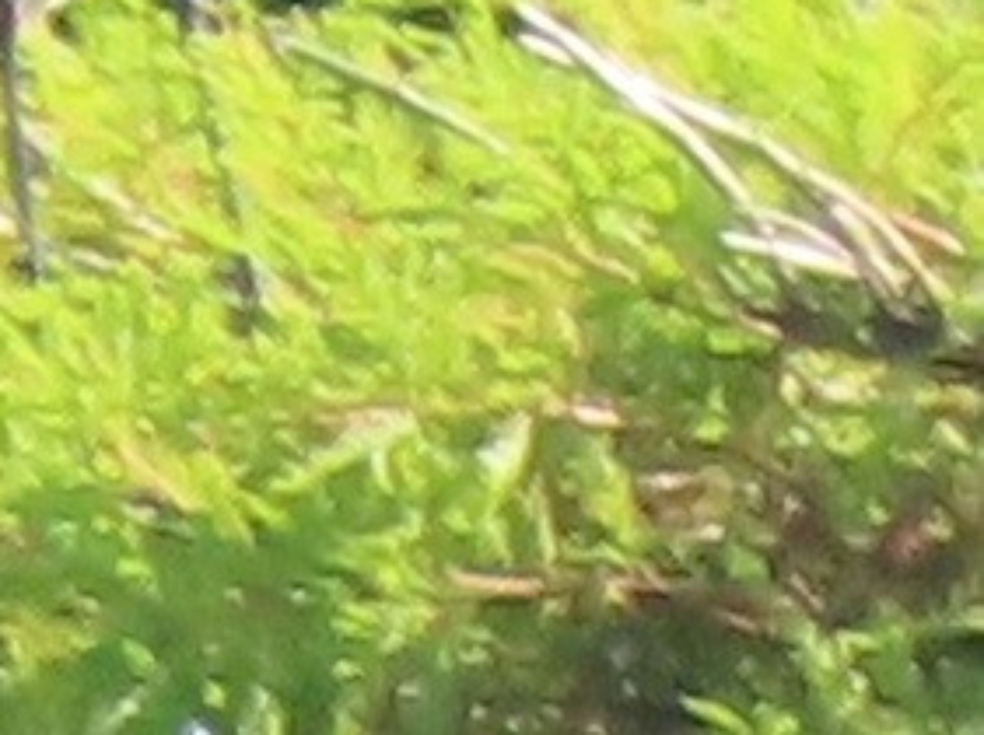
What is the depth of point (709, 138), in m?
16.776
